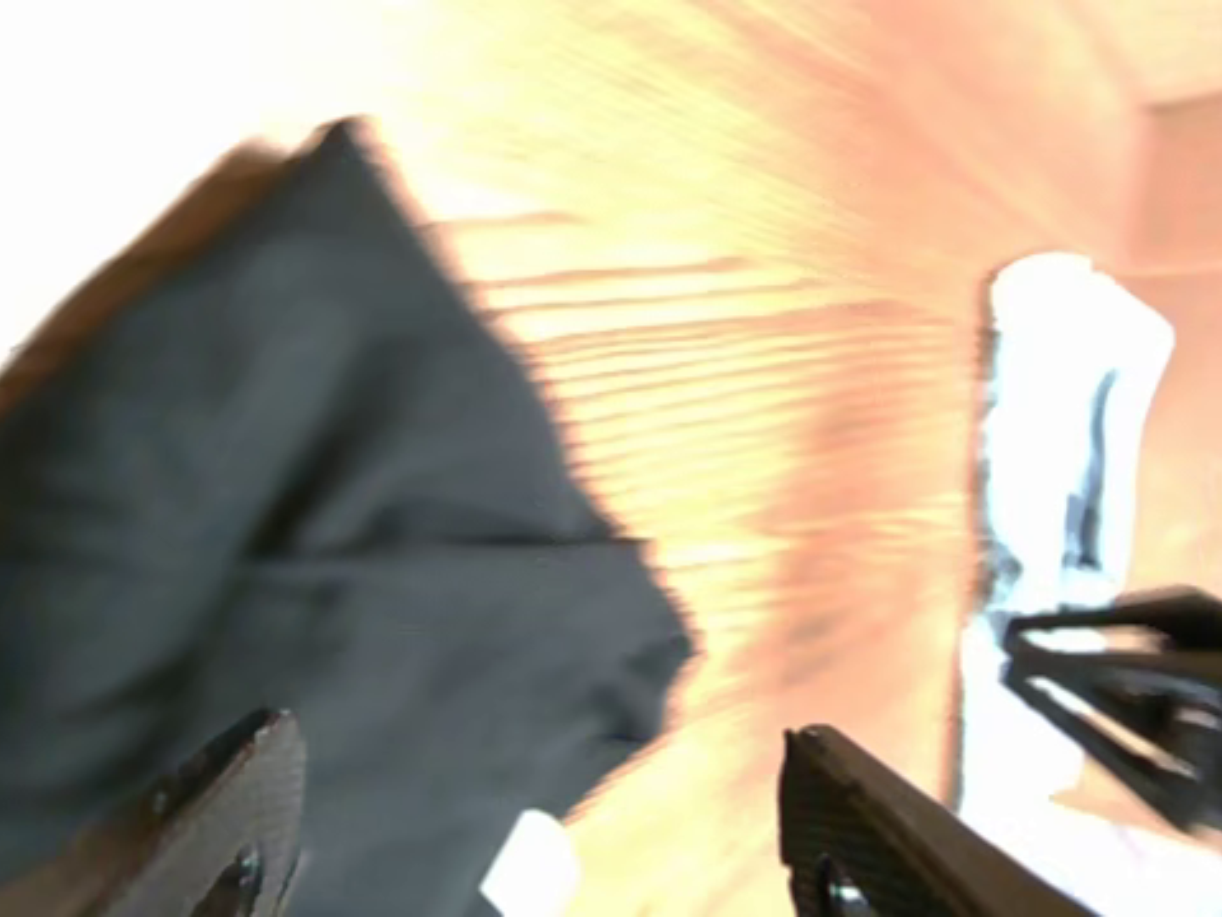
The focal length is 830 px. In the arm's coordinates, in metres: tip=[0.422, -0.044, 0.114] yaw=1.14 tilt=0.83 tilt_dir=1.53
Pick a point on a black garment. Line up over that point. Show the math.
Black garment: at (271, 520)
Where the gripper would land: (135, 536)
Gap right in the image ~ 0.032 m
Gap up in the image ~ -0.003 m
Image right, in the arm's axes = (cos(yaw), sin(yaw)) = (cos(1.14), sin(1.14)) = (0.418, 0.909)
Image up, in the arm's axes = (-sin(yaw), cos(yaw)) = (-0.909, 0.418)
Move = gap right * image right + gap up * image up = 0.032 * (0.418, 0.909) + (-0.003) * (-0.909, 0.418) = (0.016, 0.028) m
New position = tip + move = (0.422, -0.044) + (0.016, 0.028) = (0.438, -0.016) m
Distance to move = sqrt(0.016**2 + 0.028**2) = 0.032 m
Already lined up (within 0.02 m)? 0.032 >= 0.02, so no
